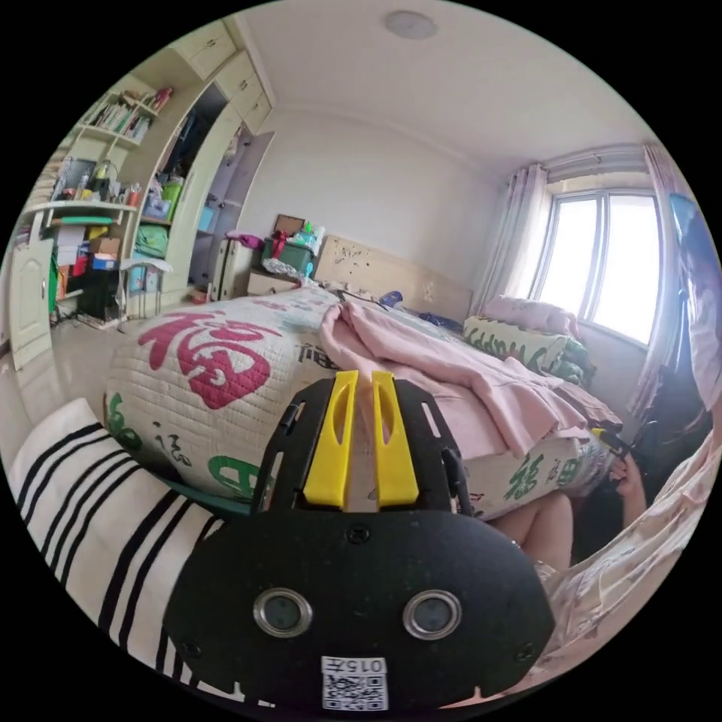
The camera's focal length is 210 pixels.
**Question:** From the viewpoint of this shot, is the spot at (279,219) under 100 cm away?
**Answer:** no

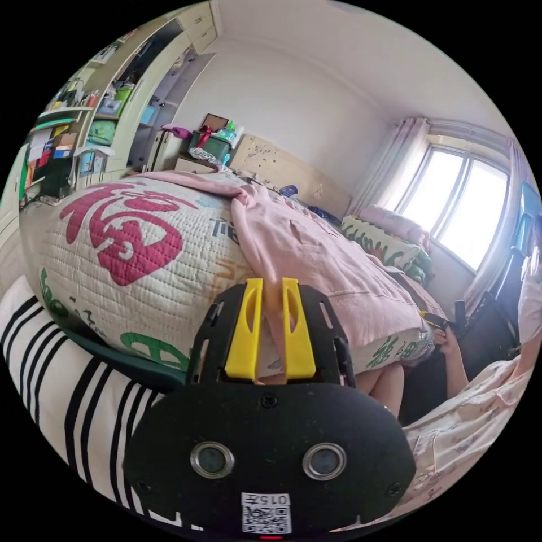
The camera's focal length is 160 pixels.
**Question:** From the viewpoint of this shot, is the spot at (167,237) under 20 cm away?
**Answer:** yes

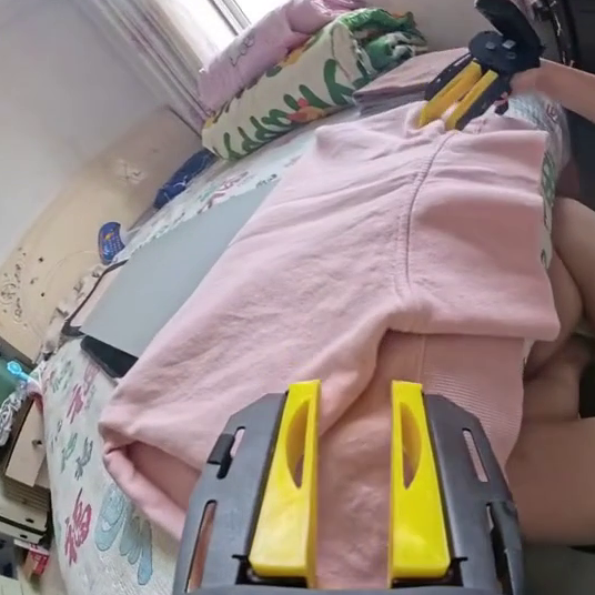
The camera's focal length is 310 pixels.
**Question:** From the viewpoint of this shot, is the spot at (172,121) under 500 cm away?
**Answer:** yes

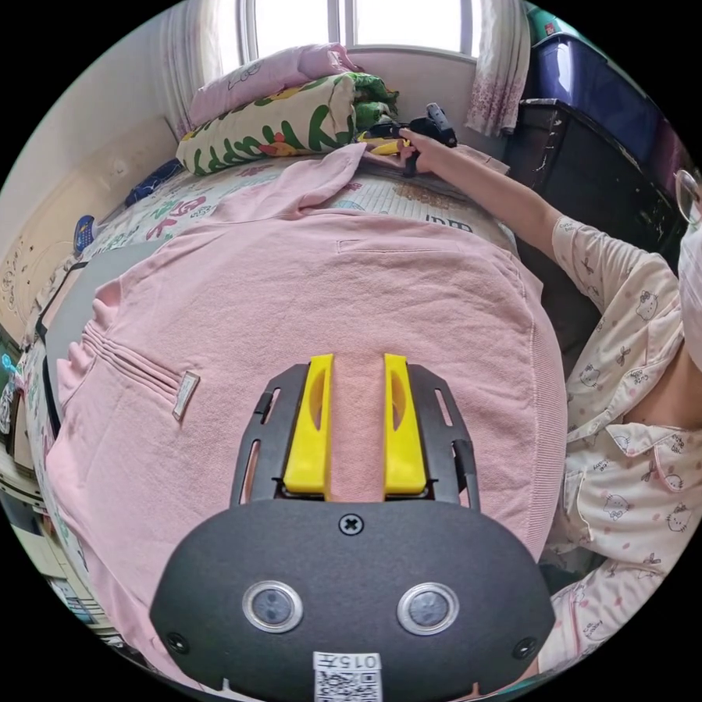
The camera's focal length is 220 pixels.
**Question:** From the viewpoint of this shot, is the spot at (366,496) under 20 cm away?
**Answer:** yes

